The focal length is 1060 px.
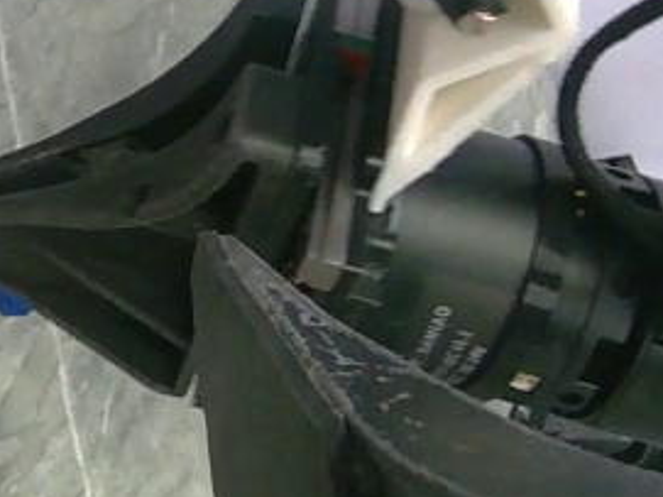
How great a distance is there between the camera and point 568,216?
0.763ft

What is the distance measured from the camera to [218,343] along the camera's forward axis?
0.128 meters

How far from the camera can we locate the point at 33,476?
31.5 centimetres

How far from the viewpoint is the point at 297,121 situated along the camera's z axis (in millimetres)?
197

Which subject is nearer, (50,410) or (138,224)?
(138,224)

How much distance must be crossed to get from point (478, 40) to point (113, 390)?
0.209m

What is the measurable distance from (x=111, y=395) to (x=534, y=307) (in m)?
0.167

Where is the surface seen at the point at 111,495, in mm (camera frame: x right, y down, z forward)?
(-71, 79, 342)

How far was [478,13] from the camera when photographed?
175 millimetres

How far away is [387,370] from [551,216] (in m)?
0.138

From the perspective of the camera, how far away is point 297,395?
0.092 meters

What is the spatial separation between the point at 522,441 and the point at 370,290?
0.115 meters

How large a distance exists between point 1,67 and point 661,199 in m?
0.195

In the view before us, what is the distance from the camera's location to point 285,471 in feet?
0.314

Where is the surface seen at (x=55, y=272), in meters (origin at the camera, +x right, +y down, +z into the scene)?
(-0.068, 0.007, 0.258)

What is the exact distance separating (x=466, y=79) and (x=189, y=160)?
58 mm

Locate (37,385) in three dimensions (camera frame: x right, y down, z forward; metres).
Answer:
(-0.090, 0.043, 0.321)

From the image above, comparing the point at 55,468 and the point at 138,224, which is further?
the point at 55,468

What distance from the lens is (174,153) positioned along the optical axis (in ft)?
0.729

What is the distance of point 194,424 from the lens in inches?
15.00
